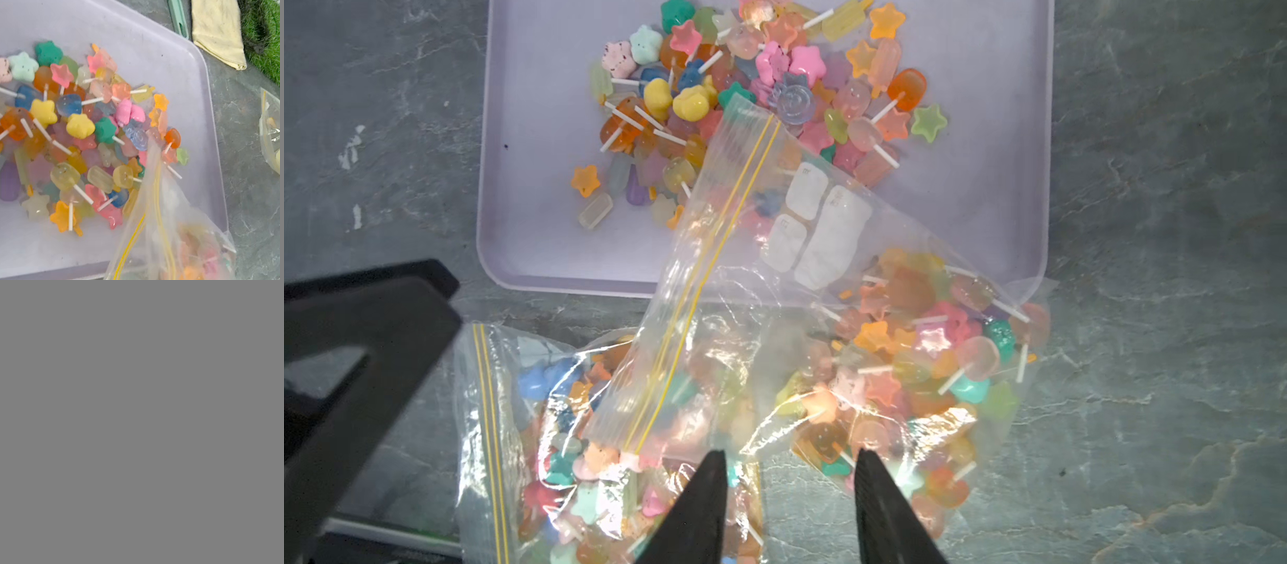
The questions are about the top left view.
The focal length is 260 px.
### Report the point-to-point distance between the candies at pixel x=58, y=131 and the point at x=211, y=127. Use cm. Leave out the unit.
23

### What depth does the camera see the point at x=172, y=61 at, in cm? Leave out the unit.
36

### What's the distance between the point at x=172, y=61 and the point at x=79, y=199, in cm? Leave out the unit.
23

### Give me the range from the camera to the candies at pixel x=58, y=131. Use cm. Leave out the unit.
21

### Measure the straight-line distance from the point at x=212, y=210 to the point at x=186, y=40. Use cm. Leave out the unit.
22

